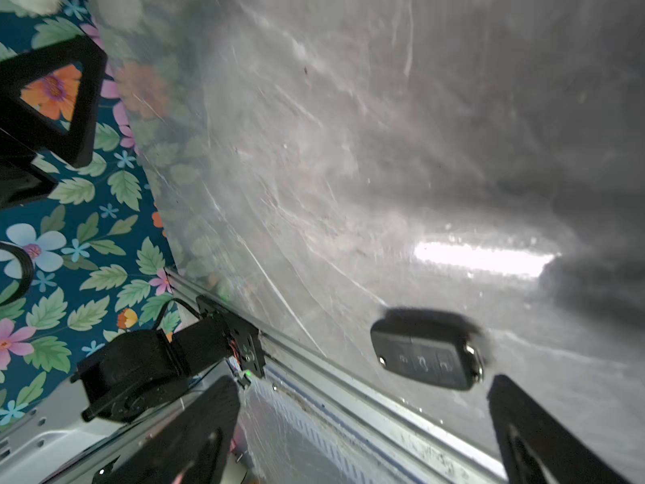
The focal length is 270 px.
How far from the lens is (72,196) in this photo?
0.570 meters

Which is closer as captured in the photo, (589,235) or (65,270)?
(589,235)

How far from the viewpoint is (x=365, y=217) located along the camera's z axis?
16.9 centimetres

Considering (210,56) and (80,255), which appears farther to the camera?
(80,255)

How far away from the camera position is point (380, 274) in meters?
0.174

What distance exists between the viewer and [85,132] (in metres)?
0.200

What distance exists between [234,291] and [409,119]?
32.6cm

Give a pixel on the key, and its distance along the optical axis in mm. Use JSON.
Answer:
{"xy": [427, 354], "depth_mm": 144}

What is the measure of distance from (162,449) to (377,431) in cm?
21.0

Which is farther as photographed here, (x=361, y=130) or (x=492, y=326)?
(x=361, y=130)

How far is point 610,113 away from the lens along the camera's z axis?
0.251ft

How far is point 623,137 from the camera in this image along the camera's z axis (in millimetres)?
76

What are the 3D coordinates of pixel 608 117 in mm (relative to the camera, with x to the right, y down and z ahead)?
(94, -38, 77)

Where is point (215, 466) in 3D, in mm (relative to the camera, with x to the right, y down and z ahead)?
(-34, 68, 95)

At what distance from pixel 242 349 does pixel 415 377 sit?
11.65 inches

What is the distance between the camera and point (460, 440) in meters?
0.165

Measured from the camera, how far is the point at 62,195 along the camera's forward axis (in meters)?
0.562
